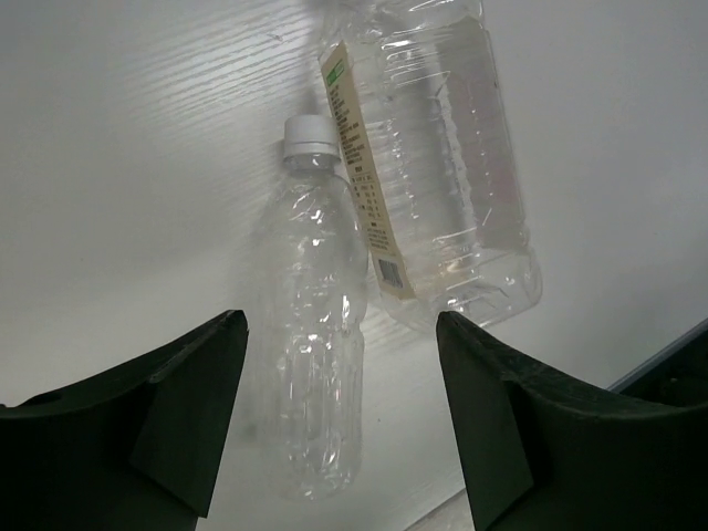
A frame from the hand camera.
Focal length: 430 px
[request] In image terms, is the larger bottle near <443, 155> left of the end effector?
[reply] No
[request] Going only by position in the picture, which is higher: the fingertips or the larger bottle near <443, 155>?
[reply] The larger bottle near <443, 155>
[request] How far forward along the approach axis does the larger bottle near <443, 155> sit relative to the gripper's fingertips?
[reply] Approximately 4.4 in
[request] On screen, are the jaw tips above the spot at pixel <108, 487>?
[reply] Yes
